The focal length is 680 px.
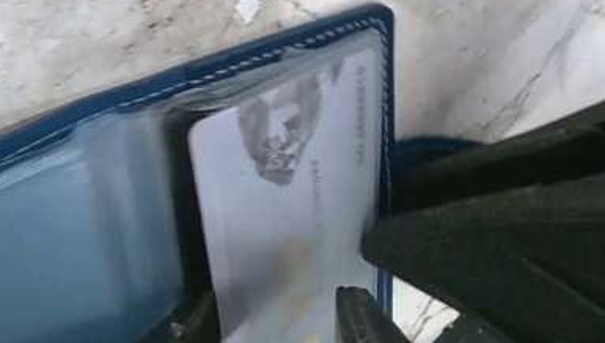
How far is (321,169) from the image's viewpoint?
6.17 inches

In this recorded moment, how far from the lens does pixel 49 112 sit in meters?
0.12

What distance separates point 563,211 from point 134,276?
0.09 m

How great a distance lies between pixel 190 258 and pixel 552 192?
0.261 ft

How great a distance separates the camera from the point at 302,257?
0.533 feet

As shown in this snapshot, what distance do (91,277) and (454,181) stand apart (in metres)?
0.10

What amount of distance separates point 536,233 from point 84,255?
9.6cm

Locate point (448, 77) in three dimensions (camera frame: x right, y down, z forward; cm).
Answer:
(4.2, -2.7, 19.9)

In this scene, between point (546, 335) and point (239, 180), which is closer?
point (239, 180)

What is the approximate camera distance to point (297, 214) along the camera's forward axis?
6.14 inches

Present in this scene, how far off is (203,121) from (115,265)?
3.3 centimetres

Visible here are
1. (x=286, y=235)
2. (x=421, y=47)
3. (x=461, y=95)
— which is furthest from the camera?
(x=461, y=95)

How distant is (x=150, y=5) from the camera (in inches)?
4.88

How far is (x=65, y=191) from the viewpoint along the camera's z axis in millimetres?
121

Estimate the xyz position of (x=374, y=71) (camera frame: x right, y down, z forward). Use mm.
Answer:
(17, -23, 160)

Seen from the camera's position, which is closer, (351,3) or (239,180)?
(239,180)

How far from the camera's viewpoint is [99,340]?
0.446 ft

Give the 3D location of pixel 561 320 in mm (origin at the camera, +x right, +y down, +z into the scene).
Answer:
(62, 35, 159)

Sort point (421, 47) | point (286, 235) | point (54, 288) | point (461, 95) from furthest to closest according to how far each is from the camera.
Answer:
point (461, 95), point (421, 47), point (286, 235), point (54, 288)

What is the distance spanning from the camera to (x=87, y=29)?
0.12 m

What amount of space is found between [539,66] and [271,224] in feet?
0.43

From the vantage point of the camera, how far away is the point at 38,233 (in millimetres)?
120

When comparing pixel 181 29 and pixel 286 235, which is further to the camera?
pixel 286 235
